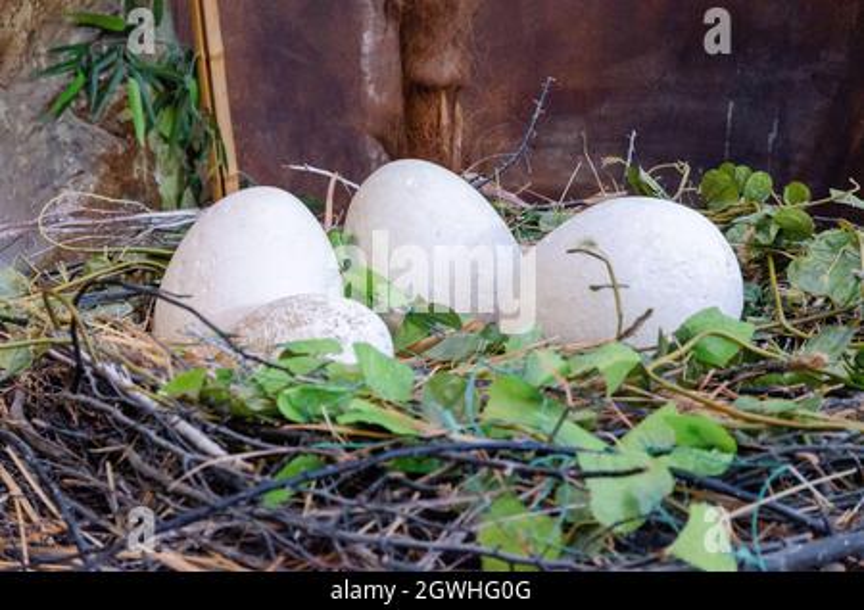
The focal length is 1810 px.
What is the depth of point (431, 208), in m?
1.48
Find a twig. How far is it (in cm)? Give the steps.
Position in the image: (525, 139)
Opposite edges: (480, 188), (553, 79)
Apparent size = √((553 - 480)² + (188 - 79)²) = 131 px
Physical size ≈ 12.1 cm
Distance = focal length · physical size / apparent size = 1810 · 12.1 / 131 = 167.2 cm
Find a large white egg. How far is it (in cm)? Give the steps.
Position in the image: (642, 269)
Opposite edges: (538, 284), (734, 258)
Apparent size = √((734 - 538)² + (284 - 258)²) = 198 px
Physical size ≈ 15.1 cm
Distance = focal length · physical size / apparent size = 1810 · 15.1 / 198 = 138.0 cm
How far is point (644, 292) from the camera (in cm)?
136.2
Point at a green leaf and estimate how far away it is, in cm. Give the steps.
Position in the image: (534, 415)
Opposite edges: (490, 392), (603, 447)
Apparent size = √((603 - 490)² + (447 - 392)²) = 126 px
Physical size ≈ 7.7 cm
Distance = focal length · physical size / apparent size = 1810 · 7.7 / 126 = 110.6 cm
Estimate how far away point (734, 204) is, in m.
1.65
